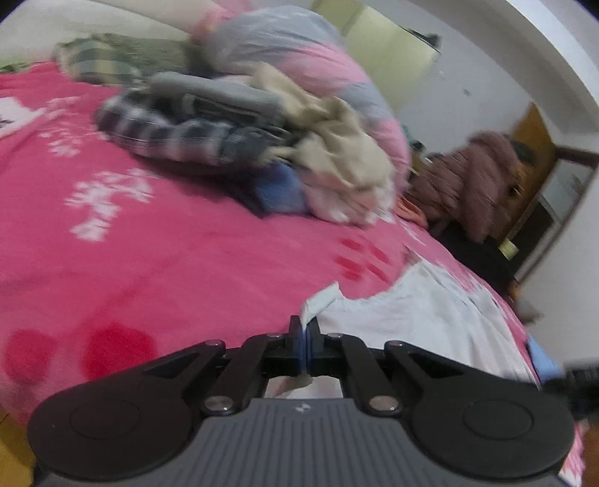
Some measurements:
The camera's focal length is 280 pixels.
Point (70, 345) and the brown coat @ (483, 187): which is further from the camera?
The brown coat @ (483, 187).
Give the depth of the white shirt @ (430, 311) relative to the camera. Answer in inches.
Roughly 15.7 in.
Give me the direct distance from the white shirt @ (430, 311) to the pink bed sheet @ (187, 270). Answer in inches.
Roughly 14.0 in.
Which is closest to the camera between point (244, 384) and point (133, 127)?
Point (244, 384).
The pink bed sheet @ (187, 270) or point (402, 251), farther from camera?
Point (402, 251).
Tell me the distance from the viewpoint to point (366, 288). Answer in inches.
Roughly 14.8 in.
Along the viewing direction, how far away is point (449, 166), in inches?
Roughly 40.2 in.
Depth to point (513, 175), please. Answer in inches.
Roughly 36.4 in.
